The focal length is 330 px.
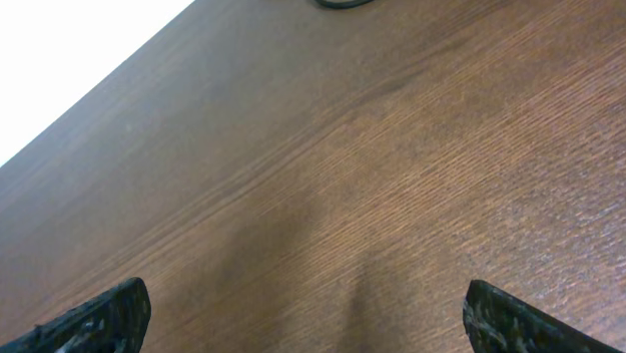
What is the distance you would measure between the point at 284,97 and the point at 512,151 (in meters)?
0.19

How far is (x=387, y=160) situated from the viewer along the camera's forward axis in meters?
0.22

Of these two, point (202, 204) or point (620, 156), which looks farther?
point (202, 204)

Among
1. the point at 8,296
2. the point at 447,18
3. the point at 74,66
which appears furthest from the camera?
the point at 74,66

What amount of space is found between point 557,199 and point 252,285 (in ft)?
0.61

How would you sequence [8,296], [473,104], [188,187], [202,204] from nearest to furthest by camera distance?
[473,104], [202,204], [188,187], [8,296]

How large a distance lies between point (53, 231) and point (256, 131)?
0.993 feet

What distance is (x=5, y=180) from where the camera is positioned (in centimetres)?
54.9

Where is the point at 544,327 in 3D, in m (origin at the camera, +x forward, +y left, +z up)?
(0.066, -0.047, -0.030)

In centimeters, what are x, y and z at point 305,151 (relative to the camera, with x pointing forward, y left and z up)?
(25.8, 0.6, 1.9)

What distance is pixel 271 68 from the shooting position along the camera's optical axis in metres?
0.33

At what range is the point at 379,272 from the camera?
19.0cm

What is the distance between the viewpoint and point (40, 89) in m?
0.53

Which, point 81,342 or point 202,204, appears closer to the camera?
point 81,342

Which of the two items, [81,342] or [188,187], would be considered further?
[188,187]

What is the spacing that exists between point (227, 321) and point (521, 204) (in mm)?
194

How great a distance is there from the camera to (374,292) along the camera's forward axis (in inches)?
7.31

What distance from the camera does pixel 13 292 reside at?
0.37 m

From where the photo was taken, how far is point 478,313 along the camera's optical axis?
3.47 inches

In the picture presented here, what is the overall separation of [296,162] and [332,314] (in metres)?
0.12

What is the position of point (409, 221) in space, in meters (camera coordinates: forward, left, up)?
(0.195, -0.057, -0.027)

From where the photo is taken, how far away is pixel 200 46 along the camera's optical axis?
430 millimetres

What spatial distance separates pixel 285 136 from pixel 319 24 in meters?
0.13
